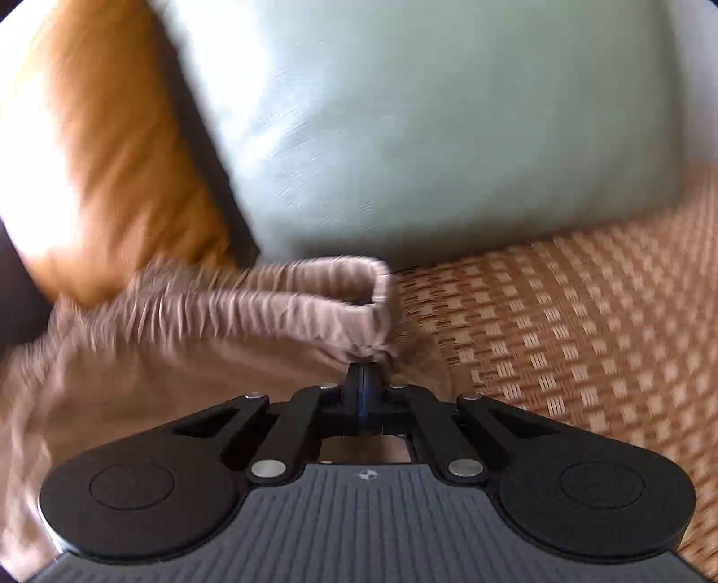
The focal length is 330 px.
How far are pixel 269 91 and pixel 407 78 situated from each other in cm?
8.6

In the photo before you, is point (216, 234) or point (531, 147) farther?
point (216, 234)

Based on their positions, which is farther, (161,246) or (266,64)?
(161,246)

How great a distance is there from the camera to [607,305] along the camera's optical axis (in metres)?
0.174

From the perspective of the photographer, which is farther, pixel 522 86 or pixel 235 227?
pixel 235 227

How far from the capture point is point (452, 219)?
217 mm

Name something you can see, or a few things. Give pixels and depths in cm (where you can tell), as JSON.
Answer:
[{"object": "woven seat cover", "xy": [583, 322], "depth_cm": 17.2}, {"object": "pale green cushion", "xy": [426, 125], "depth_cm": 17.6}, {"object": "gathered elastic waistband", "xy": [278, 296]}]

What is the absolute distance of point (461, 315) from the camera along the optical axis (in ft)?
0.669

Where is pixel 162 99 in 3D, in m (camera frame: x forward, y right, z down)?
(0.204, -0.172, -0.174)

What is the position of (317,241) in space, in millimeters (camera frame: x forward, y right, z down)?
(241, -36, -47)

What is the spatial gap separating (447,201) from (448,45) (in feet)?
0.333

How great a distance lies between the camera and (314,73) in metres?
0.160

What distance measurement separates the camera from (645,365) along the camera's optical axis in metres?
0.141

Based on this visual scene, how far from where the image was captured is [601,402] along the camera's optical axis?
138mm

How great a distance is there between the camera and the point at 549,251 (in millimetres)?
216

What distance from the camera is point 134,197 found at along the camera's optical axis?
0.225 metres

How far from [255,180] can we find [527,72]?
0.199 meters

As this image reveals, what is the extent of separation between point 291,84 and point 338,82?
0.097 ft
